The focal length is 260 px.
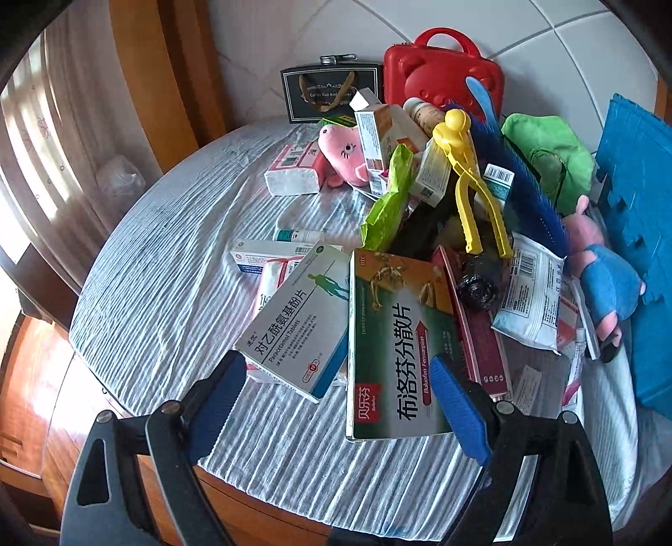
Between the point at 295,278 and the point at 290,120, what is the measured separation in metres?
0.653

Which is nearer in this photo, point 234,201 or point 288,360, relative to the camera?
point 288,360

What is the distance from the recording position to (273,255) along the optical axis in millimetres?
276

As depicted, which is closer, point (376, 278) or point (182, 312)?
point (376, 278)

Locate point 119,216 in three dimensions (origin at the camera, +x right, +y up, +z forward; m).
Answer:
(-1.154, 0.365, 0.979)

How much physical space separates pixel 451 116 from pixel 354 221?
19.3 centimetres

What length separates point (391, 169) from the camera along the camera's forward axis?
231 millimetres

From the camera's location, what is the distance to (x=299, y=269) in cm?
20.6

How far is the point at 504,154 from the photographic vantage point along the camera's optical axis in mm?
255

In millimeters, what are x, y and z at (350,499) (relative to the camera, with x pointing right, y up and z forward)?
(12, -178, 159)

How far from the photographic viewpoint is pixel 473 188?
23.4 centimetres

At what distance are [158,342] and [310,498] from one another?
0.247m

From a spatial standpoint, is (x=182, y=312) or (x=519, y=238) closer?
(x=519, y=238)

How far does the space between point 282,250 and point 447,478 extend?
28.0cm

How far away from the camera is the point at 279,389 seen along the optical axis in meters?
0.224

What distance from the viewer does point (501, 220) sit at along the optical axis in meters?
0.212

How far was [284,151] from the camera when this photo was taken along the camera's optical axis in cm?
41.2

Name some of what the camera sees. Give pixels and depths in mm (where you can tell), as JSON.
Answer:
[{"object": "white paracetamol box", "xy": [294, 324], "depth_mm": 179}, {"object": "red case", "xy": [441, 72]}]
